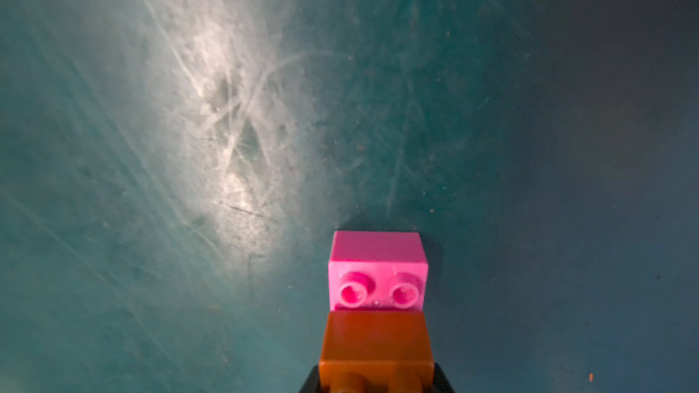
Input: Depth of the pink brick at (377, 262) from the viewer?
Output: ~8.5 cm.
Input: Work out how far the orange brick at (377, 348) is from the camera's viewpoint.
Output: ~7.8 cm.
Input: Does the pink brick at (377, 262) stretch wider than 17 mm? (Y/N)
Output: Y.
